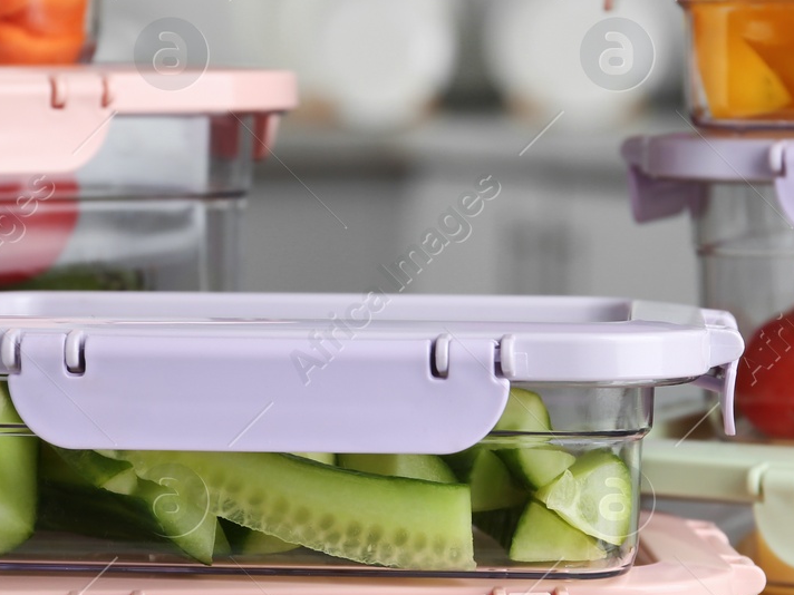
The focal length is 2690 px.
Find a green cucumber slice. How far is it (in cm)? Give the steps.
Location: (331, 508)
Endpoints: (124, 455), (474, 540)
Apparent span = sqrt((474 - 124)**2 + (540 - 455)**2) = 360 px
Actual span ~ 7.7 cm
Distance from the camera = focal length * actual span / apparent span = 2690 * 7.7 / 360 = 57.5 cm
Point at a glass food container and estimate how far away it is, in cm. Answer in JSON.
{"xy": [276, 428], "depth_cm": 55.5}
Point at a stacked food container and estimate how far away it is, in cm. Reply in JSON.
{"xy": [278, 563], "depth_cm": 57.8}
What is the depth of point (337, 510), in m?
0.570
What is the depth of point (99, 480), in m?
0.571
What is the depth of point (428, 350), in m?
0.556
